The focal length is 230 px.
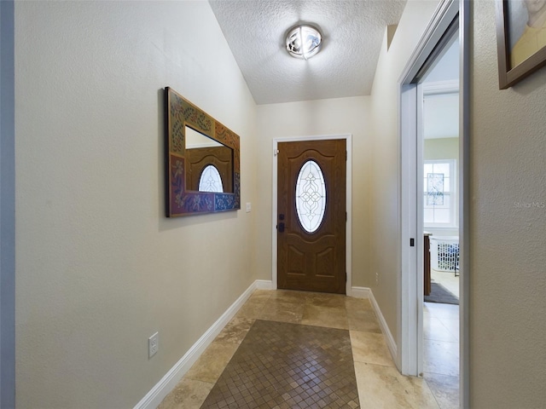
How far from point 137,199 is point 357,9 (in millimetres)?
2340

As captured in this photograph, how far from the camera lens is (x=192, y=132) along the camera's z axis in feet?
5.58

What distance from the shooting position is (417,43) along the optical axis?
133 cm

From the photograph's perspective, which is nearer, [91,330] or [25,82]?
[25,82]

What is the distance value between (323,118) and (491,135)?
2.48 m

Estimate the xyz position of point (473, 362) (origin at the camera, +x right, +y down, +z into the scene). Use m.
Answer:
(0.74, 0.58, 0.84)

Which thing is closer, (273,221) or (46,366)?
(46,366)

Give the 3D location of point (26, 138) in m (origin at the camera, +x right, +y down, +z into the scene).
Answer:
(-0.83, -0.22, 0.77)

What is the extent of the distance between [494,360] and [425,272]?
2.30m

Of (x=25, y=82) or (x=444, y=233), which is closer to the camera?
(x=25, y=82)

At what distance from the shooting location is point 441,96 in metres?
2.44

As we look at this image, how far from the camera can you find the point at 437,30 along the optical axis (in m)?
1.12

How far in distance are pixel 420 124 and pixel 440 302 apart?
2348 mm

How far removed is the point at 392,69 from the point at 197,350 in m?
2.73

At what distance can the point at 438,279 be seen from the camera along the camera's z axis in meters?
3.58

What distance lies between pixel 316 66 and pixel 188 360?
3.05 meters

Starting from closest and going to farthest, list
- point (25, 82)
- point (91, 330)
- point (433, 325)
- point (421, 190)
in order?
1. point (25, 82)
2. point (91, 330)
3. point (421, 190)
4. point (433, 325)

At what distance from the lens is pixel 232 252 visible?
2.49 metres

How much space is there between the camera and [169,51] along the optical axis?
149cm

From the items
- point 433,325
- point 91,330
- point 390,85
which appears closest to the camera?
point 91,330

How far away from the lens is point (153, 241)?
4.43 feet

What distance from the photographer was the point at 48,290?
84cm

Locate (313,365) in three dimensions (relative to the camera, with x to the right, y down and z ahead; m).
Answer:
(0.30, 1.19, 1.68)
